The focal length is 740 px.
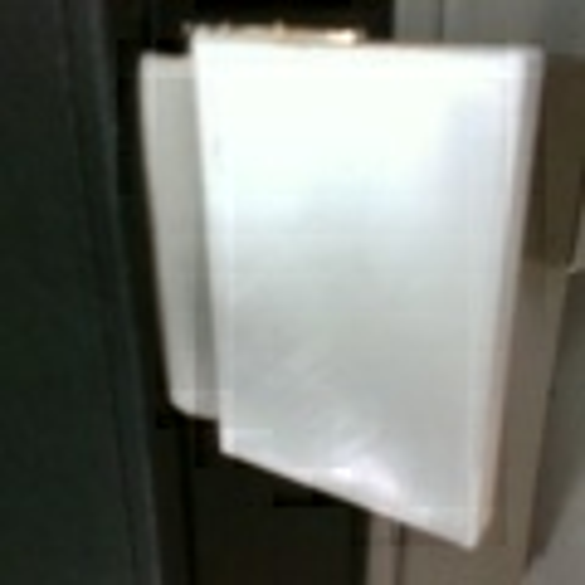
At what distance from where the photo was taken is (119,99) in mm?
76

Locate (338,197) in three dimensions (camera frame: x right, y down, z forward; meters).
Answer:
(0.002, -0.010, 0.064)

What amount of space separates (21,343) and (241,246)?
0.050m

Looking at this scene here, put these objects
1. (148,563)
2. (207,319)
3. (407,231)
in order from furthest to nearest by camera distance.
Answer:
1. (148,563)
2. (207,319)
3. (407,231)

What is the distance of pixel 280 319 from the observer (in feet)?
0.237

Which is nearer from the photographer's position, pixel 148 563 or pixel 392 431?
pixel 392 431

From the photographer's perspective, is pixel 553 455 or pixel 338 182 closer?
pixel 338 182

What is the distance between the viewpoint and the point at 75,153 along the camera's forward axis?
0.268 ft

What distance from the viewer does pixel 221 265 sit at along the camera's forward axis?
2.89 inches

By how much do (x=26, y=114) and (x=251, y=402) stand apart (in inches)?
1.64

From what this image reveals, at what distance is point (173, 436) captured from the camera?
0.312ft

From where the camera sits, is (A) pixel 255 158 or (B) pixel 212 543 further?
(B) pixel 212 543

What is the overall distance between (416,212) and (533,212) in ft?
0.235

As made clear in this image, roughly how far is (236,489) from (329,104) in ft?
0.207

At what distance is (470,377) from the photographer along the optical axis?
0.063 metres

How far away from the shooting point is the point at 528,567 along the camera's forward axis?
0.681 feet

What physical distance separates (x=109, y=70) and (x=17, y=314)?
0.043 metres

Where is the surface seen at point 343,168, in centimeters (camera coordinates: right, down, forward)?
(0.2, -1.2, 6.2)

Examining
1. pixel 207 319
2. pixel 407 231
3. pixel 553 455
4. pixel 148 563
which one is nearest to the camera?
pixel 407 231

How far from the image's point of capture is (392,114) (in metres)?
0.058

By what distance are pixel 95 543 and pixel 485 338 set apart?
0.251ft

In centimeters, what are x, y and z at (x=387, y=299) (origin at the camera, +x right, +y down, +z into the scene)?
(0.6, -0.1, 6.5)

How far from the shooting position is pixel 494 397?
6.4 cm
